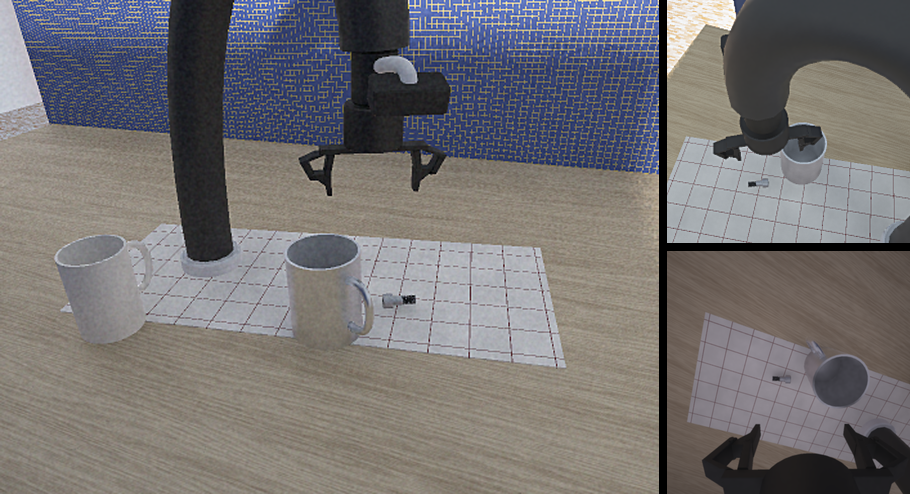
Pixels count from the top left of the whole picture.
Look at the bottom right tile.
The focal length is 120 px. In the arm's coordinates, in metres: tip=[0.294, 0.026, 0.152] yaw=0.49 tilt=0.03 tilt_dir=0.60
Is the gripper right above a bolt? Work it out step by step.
Bolt: at (782, 378)
Going straight down, the gripper lands at: (795, 379)
Gap right in the picture ≈ -0.029 m
Gap up in the picture ≈ 0.007 m
Picture right, in the arm's axes = (cos(yaw), sin(yaw)) = (cos(0.49), sin(0.49)) = (0.882, 0.471)
Picture up, in the arm's axes = (-sin(yaw), cos(yaw)) = (-0.471, 0.882)
Move = gap right · picture right + gap up · picture up = -0.029 · (0.882, 0.471) + 0.007 · (-0.471, 0.882) = (-0.029, -0.007) m
New position = tip + move = (0.294, 0.026) + (-0.029, -0.007) = (0.265, 0.019) m
Distance to move = √((-0.029)² + (-0.007)²) = 0.030 m
Lined up (within 0.02 m)? 0.030 ≥ 0.02, so no
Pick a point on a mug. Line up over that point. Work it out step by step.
Mug: at (836, 376)
Going straight down, the gripper lands at: (795, 379)
Gap right in the picture ≈ 0.095 m
Gap up in the picture ≈ 0.010 m
Picture right, in the arm's axes = (cos(yaw), sin(yaw)) = (cos(0.49), sin(0.49)) = (0.882, 0.471)
Picture up, in the arm's axes = (-sin(yaw), cos(yaw)) = (-0.471, 0.882)
Move = gap right · picture right + gap up · picture up = 0.095 · (0.882, 0.471) + 0.010 · (-0.471, 0.882) = (0.079, 0.054) m
New position = tip + move = (0.294, 0.026) + (0.079, 0.054) = (0.373, 0.080) m
Distance to move = √(0.079² + 0.054²) = 0.096 m
Lined up before moving (within 0.02 m)? 0.096 ≥ 0.02, so no
